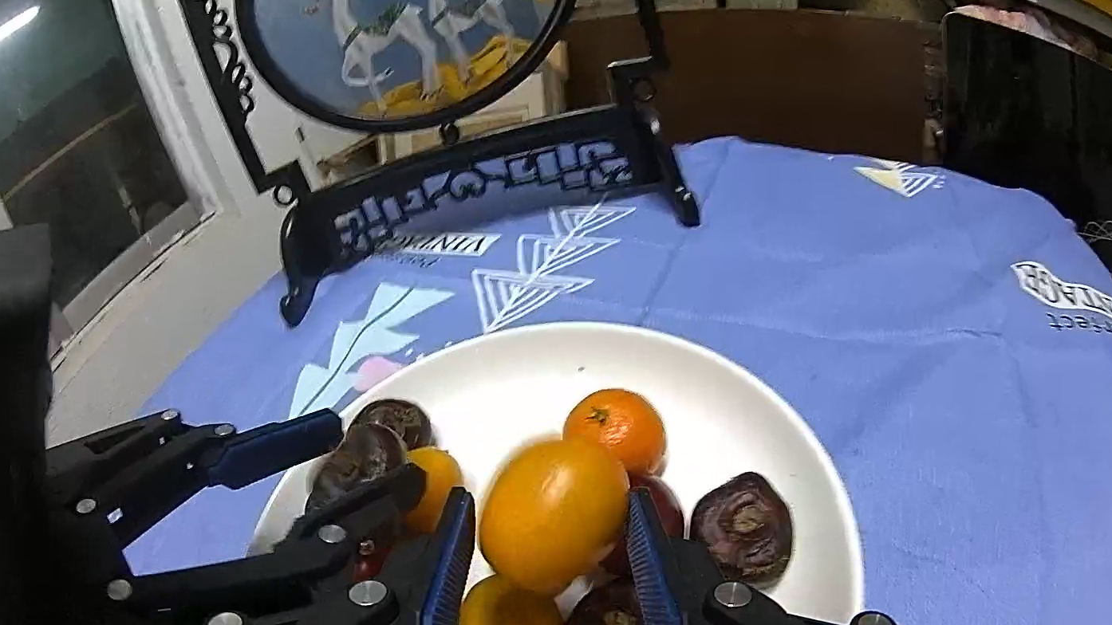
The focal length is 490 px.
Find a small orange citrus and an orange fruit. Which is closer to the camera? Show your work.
Small orange citrus: pixel (616, 418), depth ≈ 19.1 cm
Orange fruit: pixel (554, 512), depth ≈ 10.2 cm
Depths: 10.2 < 19.1
Answer: orange fruit
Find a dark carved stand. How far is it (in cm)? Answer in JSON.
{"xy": [607, 148], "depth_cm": 41.4}
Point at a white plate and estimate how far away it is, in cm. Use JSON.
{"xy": [491, 393], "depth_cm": 25.9}
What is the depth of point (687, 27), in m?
0.825
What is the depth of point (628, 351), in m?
0.241
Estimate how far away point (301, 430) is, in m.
0.164
